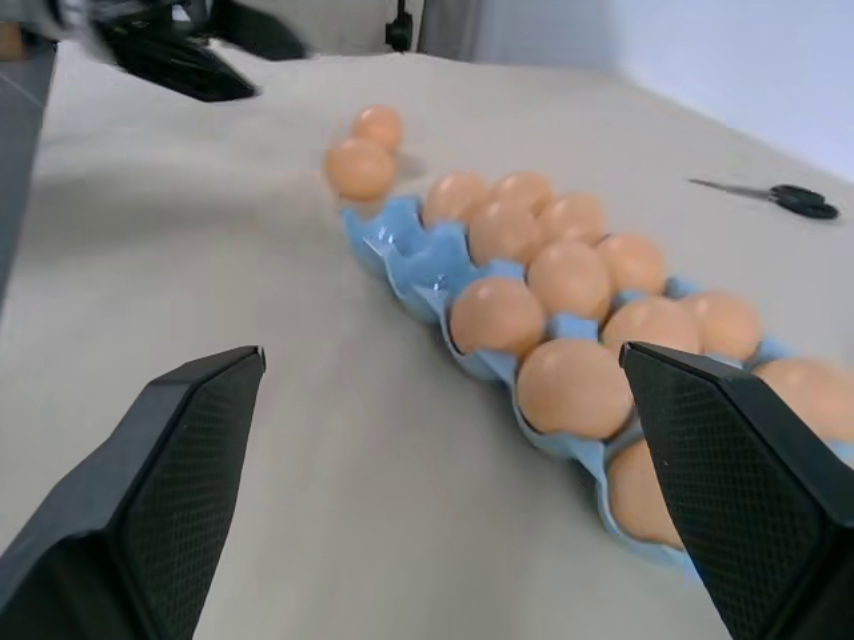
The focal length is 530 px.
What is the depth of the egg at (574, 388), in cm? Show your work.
True size ≈ 3.5 cm
Opposite edges: (570, 433), (580, 340)
Size in pixels = √((580 - 570)² + (433 - 340)²) = 94 px
Depth = focal length × true size / size in pixels = 530 × 3.5 / 94 = 19.7 cm
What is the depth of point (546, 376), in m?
0.19
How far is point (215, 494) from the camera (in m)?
0.08
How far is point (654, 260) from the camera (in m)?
0.27
